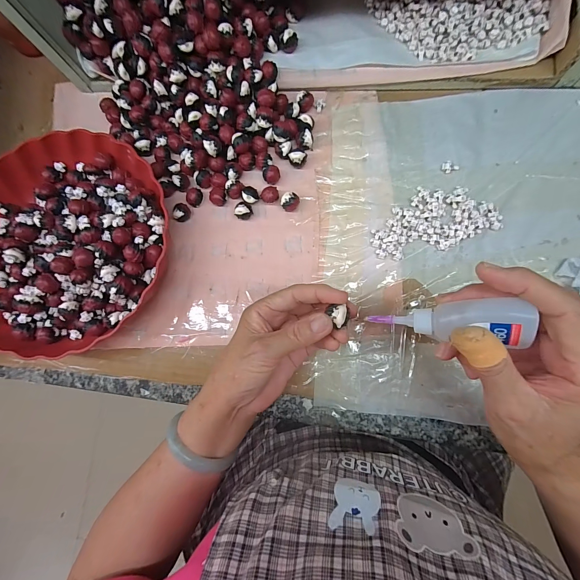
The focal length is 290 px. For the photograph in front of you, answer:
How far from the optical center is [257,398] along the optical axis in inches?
9.46

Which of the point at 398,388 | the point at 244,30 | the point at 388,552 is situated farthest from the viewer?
the point at 244,30

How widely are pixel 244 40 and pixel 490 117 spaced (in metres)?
0.285

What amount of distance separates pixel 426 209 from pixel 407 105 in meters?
0.130

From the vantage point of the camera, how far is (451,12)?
0.311 metres

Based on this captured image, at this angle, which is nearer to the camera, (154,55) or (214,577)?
(214,577)

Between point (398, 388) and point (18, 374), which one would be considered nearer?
point (398, 388)

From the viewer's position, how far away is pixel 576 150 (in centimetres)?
30.6

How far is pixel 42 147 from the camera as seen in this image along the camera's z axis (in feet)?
1.103

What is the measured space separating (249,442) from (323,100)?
1.386ft

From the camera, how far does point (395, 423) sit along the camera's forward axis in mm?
293

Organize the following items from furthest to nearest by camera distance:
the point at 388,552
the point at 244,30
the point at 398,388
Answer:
the point at 244,30 → the point at 398,388 → the point at 388,552

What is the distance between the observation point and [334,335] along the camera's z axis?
226 millimetres

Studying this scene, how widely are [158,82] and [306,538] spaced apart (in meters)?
0.454

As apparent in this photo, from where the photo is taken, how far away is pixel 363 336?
0.983 feet

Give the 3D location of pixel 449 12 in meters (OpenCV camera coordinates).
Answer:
(0.172, -0.300, 0.312)

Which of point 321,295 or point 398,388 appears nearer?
point 321,295

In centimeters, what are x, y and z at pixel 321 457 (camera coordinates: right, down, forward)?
(2.7, 14.4, 24.8)

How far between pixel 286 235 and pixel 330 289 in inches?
4.87

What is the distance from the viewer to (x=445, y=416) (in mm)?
283

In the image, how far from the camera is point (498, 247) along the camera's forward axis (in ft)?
0.978

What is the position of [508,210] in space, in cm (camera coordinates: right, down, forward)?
(23.1, -8.4, 30.4)

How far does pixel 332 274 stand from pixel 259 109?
0.656 ft
